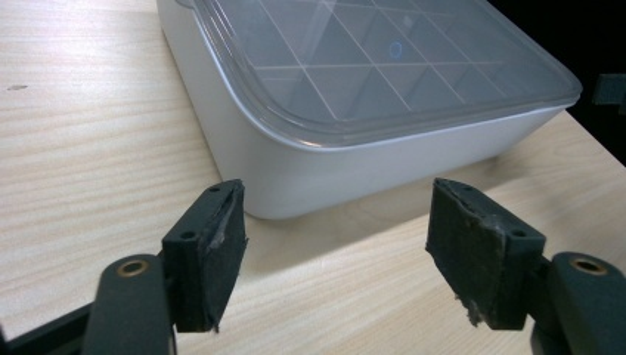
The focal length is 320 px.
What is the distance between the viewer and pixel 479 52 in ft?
0.963

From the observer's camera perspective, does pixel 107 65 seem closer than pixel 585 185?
Yes

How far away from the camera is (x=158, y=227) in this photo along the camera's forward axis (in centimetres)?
17.3

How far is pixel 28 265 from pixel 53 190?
40mm

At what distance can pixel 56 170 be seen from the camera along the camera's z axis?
6.70 inches

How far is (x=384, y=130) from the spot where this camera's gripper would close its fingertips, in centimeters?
5.5

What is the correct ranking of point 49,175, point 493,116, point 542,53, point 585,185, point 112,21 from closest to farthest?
point 49,175, point 493,116, point 112,21, point 542,53, point 585,185

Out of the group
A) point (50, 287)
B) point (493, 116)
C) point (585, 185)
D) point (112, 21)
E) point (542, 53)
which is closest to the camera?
point (50, 287)

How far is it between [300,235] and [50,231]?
0.422ft

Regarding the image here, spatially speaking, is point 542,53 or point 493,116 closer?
point 493,116

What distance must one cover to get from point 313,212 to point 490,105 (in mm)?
137

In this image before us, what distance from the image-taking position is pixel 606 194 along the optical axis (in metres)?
0.387

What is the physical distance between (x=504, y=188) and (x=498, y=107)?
136mm

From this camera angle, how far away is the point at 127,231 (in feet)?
0.543

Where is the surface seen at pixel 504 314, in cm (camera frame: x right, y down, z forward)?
(4.3, 3.1, 7.1)

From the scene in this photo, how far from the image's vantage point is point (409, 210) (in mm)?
250

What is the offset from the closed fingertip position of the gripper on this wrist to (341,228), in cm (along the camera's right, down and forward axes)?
(1.0, 2.8, 10.4)

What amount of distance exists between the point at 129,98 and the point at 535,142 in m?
0.439

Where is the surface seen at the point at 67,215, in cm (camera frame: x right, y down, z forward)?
(-12.3, 1.9, 15.9)

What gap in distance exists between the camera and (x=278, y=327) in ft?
0.541

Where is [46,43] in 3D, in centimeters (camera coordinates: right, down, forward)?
(-17.9, -9.0, 21.5)

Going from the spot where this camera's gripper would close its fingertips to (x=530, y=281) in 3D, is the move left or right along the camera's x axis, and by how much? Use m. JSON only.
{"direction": "right", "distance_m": 0.036}

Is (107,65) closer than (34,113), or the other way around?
(34,113)

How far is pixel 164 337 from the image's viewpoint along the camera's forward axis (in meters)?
0.049

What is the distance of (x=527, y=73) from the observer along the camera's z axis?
28.1 centimetres

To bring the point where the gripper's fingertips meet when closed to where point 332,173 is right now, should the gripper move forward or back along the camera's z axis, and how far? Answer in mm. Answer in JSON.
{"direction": "forward", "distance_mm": 53}

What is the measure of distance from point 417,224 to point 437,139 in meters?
0.082
